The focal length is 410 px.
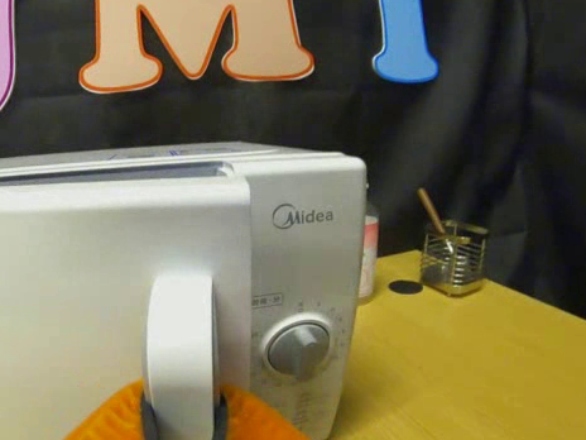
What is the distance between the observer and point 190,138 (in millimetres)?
561

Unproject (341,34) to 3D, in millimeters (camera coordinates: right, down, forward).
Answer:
(96, -333, 593)

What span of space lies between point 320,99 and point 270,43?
4.87 inches

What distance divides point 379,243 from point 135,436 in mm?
660

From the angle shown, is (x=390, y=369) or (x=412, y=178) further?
(x=412, y=178)

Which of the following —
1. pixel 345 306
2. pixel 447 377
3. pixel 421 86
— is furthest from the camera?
pixel 421 86

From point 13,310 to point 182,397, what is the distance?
0.068 metres

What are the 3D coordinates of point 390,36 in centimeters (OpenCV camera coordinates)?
(18.9, -34.7, 61.9)

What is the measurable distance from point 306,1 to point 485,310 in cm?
56.6

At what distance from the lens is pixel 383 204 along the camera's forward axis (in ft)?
2.301

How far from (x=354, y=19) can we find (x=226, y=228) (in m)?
0.614

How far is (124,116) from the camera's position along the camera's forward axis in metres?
0.520

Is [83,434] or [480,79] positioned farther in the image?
[480,79]

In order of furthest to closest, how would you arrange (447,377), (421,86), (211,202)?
(421,86) > (447,377) > (211,202)

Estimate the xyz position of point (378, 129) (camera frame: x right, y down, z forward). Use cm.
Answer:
(15.0, -16.8, 66.0)

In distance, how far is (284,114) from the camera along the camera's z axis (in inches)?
23.56

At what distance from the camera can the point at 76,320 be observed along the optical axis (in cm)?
11.7

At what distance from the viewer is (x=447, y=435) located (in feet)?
0.868

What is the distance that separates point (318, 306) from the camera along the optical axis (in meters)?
0.225

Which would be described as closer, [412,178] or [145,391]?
[145,391]

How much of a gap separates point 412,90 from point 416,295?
38.9 cm

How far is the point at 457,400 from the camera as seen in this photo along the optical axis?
1.011 feet

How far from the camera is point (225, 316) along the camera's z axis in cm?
12.9
